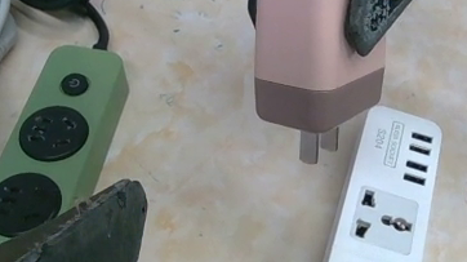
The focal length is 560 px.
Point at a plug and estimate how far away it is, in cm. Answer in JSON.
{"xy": [317, 80], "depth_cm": 15.2}
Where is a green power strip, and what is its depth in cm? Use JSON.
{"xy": [48, 168], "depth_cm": 29.9}
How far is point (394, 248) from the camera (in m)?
0.30
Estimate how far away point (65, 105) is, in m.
0.32
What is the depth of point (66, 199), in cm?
29.1
